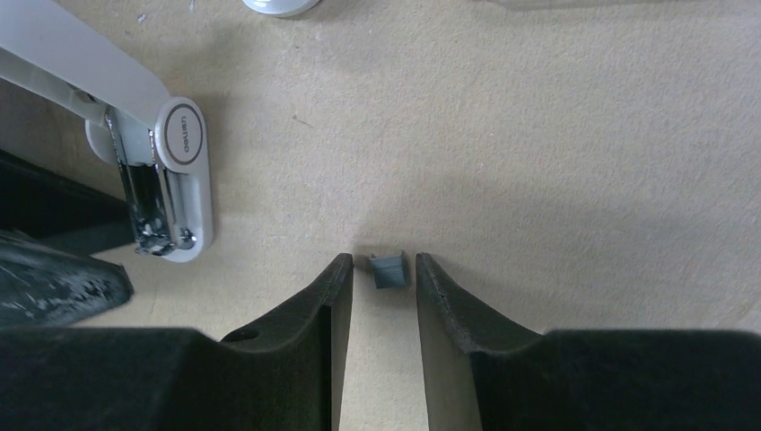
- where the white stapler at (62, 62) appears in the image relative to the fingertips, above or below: above
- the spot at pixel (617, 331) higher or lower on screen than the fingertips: lower
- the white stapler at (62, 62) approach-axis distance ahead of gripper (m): 0.011
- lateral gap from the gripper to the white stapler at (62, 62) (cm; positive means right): -8.1
